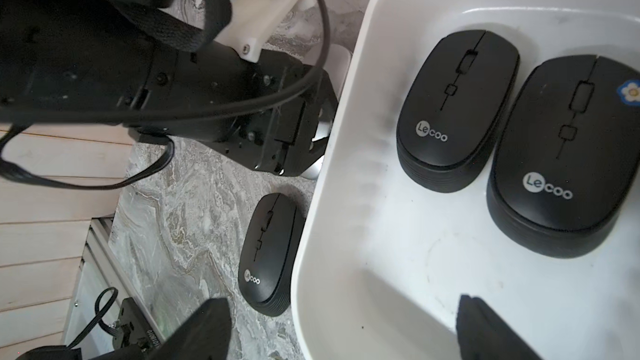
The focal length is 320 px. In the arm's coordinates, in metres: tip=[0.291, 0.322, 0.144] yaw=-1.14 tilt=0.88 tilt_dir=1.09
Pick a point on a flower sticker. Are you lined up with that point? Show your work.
Flower sticker: at (634, 93)
Where the gripper would land, going straight down: (470, 256)
Gap right in the image ≈ 0.085 m
Gap up in the image ≈ 0.078 m
Image right, in the arm's axes = (cos(yaw), sin(yaw)) = (cos(-1.14), sin(-1.14)) = (0.418, -0.909)
Image up, in the arm's axes = (-sin(yaw), cos(yaw)) = (0.909, 0.418)
Move = gap right · image right + gap up · image up = 0.085 · (0.418, -0.909) + 0.078 · (0.909, 0.418) = (0.106, -0.045) m
New position = tip + move = (0.291, 0.322) + (0.106, -0.045) = (0.397, 0.277) m
Distance to move = √(0.106² + (-0.045)²) = 0.115 m
Lined up (within 0.02 m)? 0.115 ≥ 0.02, so no
